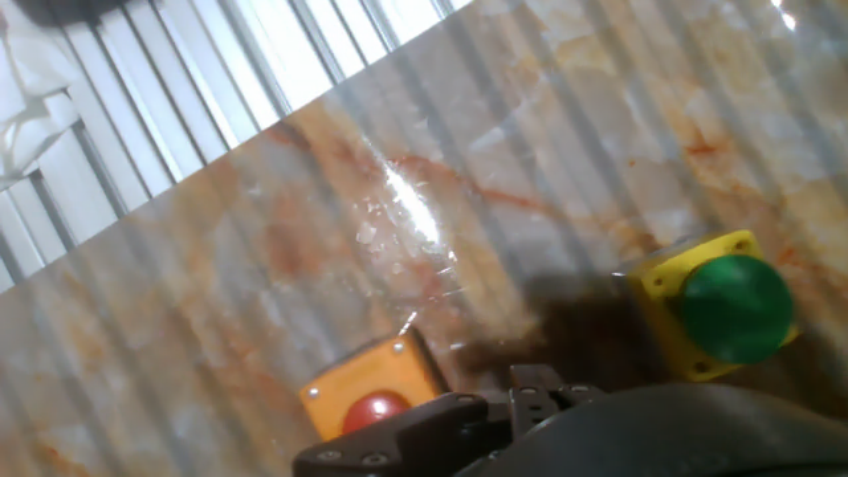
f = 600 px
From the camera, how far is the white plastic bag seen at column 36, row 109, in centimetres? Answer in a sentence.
The depth is 42.9 cm.
